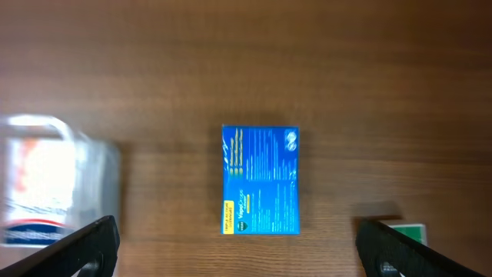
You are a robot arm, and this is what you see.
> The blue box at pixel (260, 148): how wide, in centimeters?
About 7.6 centimeters.
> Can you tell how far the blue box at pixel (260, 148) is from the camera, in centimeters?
About 26.1 centimeters.
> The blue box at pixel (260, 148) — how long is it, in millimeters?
About 109 millimeters.
